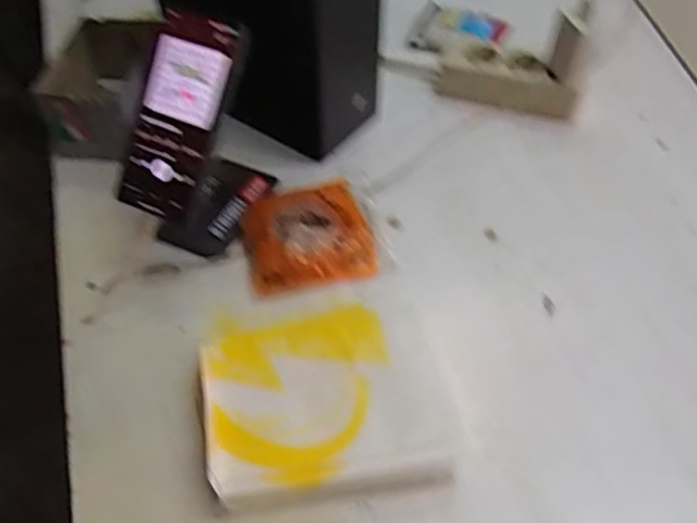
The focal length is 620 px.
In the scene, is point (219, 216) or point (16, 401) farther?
point (16, 401)

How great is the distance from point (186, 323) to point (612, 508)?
0.380 metres

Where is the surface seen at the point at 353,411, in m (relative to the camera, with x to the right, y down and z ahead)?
(0.003, 0.111, 0.446)

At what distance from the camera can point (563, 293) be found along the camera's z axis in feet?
1.904

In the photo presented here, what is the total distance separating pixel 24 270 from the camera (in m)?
1.537

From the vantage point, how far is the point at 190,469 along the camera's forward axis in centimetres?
47.1

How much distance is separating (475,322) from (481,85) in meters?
0.312

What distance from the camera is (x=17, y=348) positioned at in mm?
1505

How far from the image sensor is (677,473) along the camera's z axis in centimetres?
47.2

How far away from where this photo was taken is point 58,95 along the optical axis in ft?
2.159

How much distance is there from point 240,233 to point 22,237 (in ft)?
3.835

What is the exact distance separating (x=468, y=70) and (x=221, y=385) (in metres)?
0.467

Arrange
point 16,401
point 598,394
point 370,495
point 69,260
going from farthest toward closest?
1. point 16,401
2. point 69,260
3. point 598,394
4. point 370,495

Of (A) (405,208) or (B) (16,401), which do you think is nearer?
(A) (405,208)

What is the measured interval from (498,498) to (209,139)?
37.1 centimetres

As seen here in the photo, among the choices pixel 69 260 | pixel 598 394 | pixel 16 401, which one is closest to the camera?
pixel 598 394

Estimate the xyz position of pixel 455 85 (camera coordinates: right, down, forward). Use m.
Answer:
(0.121, -0.198, 0.747)

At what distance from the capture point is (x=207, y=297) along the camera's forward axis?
57.4 cm

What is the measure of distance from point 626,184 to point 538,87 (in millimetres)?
152

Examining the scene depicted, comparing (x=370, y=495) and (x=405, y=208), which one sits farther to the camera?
(x=405, y=208)

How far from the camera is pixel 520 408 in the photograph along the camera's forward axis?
1.653 ft

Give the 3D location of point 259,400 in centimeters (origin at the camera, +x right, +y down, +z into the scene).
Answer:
(-7.0, 10.8, 46.5)

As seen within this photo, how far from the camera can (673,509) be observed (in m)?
0.453
